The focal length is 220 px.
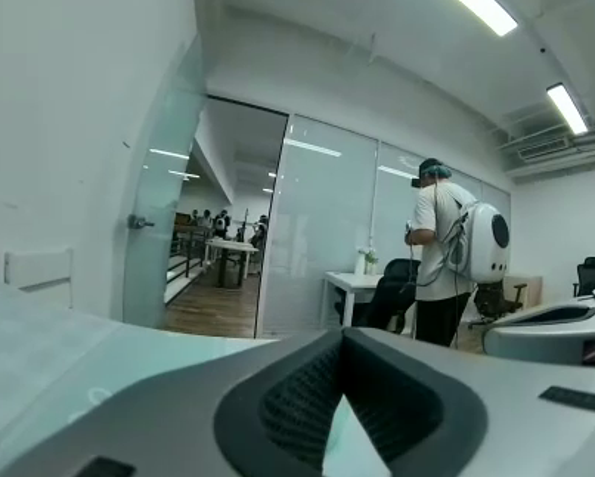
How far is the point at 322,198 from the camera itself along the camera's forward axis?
2.206 metres

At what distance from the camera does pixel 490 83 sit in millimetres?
1834

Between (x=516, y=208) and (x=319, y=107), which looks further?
(x=516, y=208)

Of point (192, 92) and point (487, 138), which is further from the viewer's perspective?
point (487, 138)

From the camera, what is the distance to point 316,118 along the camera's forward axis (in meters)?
2.174

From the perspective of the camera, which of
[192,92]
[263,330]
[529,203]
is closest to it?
[192,92]

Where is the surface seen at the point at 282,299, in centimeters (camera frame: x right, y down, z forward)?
(-14.8, 57.6, 213.5)

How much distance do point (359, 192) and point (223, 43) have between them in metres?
2.275

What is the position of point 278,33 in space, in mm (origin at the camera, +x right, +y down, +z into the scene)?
(-345, -2398, 2051)

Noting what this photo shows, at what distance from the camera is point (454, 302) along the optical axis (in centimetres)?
103.8

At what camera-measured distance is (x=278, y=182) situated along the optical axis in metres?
2.113

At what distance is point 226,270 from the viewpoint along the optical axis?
13.486 feet

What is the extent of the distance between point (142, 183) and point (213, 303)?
2069mm

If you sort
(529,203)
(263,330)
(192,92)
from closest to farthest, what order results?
1. (192,92)
2. (263,330)
3. (529,203)

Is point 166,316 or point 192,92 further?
point 166,316

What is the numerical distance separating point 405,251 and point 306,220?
4.074ft

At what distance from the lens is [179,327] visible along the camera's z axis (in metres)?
2.126

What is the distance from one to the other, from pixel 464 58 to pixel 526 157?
2.418 m

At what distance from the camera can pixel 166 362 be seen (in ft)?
1.330

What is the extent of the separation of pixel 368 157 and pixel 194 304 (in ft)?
9.206

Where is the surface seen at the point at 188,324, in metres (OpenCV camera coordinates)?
(-1.142, 0.886, 2.234)

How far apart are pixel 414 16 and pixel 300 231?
253.9 cm

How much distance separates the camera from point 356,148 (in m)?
2.289
